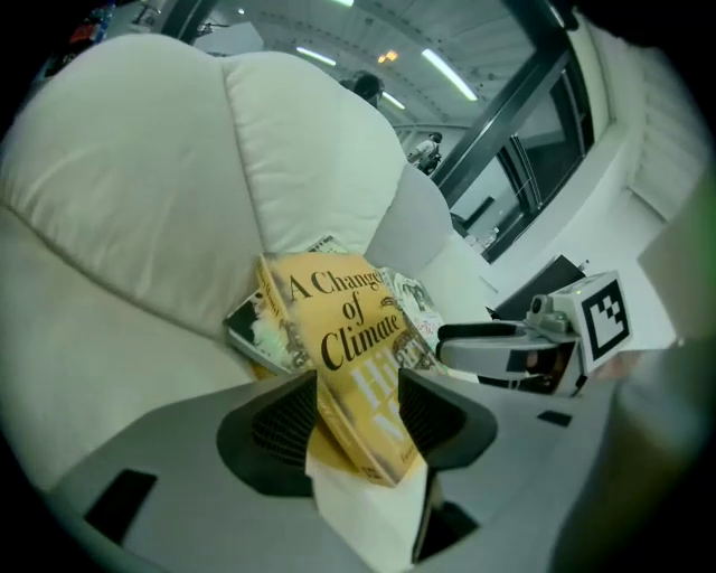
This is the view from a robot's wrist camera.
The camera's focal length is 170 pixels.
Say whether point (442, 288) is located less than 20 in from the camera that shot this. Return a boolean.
true

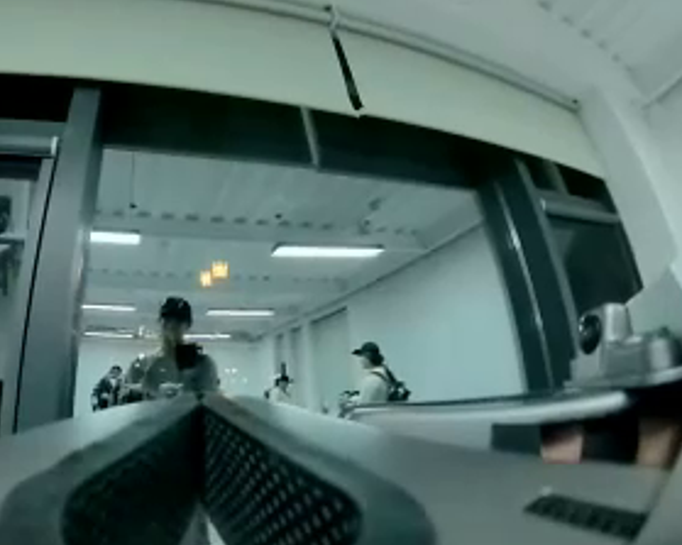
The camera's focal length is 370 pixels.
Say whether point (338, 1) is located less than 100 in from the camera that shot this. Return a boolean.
true

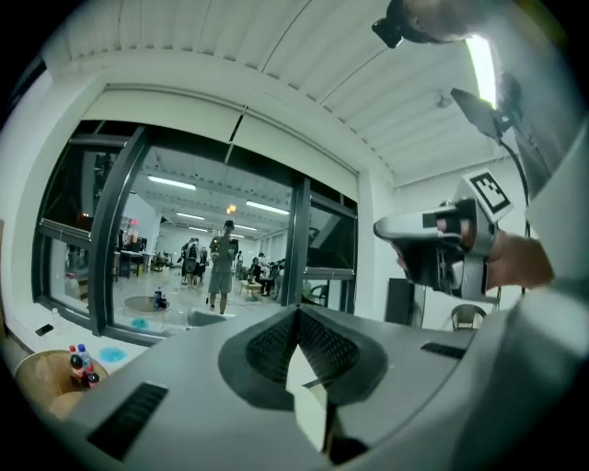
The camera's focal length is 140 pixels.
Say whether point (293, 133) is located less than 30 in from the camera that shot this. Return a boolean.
false

